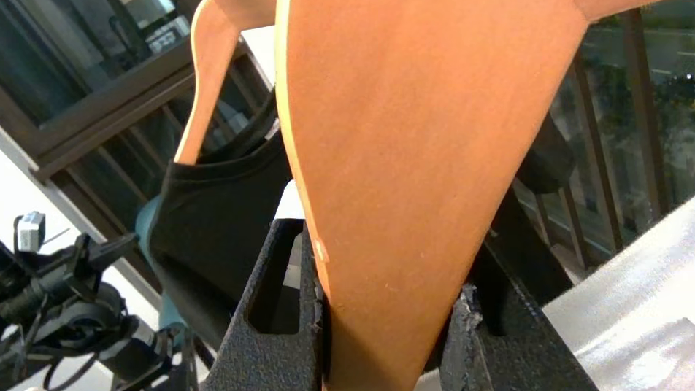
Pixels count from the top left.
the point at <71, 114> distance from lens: 148 cm
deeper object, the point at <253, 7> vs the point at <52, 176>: the point at <52, 176>
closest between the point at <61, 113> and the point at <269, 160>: the point at <269, 160>
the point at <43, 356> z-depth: 63 cm
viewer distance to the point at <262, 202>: 53 cm
